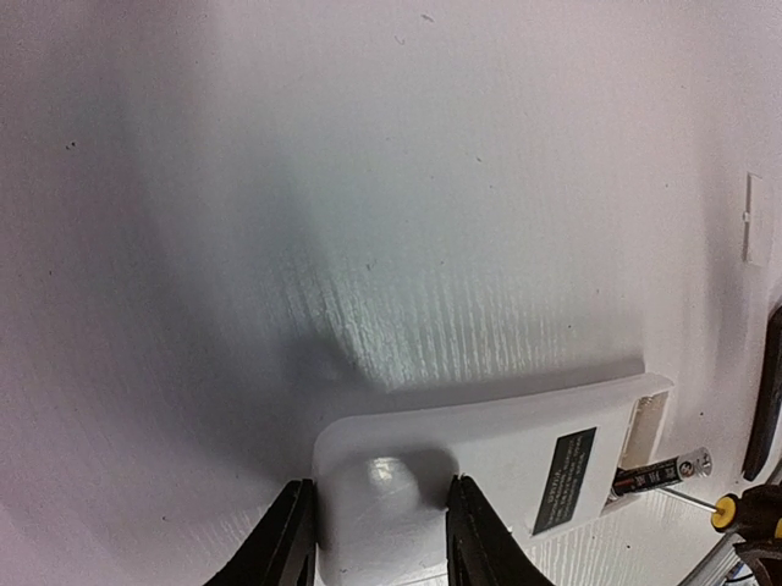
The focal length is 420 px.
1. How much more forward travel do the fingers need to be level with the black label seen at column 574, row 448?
0.6 inches
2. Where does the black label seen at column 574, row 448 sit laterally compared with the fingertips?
2.3 inches right
